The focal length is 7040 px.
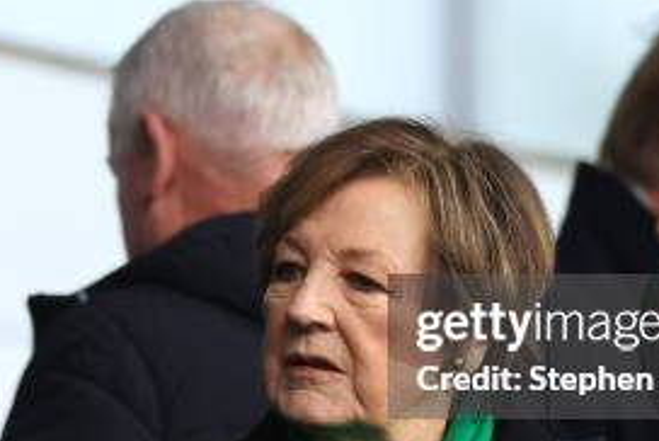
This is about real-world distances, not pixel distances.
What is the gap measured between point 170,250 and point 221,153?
1.80 ft

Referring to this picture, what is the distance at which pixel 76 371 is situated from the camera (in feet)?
33.0

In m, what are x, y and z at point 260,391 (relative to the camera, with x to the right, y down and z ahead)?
(-0.10, 0.25, 10.13)

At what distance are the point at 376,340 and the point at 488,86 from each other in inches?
457

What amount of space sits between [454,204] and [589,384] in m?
1.20

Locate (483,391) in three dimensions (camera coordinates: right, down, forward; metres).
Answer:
(0.19, 0.21, 8.58)

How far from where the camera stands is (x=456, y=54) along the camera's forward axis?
1978 cm

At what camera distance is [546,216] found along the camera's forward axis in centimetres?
874

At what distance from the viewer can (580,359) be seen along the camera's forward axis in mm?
9701

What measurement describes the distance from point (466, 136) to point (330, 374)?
0.54 metres

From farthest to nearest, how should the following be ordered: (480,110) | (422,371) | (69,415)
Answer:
(480,110), (69,415), (422,371)

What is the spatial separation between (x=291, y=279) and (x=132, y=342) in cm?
154

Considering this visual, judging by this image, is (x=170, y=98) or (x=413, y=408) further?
(x=170, y=98)

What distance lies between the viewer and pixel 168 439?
996 cm

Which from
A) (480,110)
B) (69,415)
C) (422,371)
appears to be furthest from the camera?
(480,110)

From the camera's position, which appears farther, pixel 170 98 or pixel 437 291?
pixel 170 98

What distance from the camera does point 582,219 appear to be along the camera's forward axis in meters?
11.1

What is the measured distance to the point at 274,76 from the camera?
1083 centimetres

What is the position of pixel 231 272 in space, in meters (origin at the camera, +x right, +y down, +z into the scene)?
(-0.14, 0.08, 10.20)

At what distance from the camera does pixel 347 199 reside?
28.0 feet

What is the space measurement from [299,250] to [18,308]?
7.82 metres

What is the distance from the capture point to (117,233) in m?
16.8
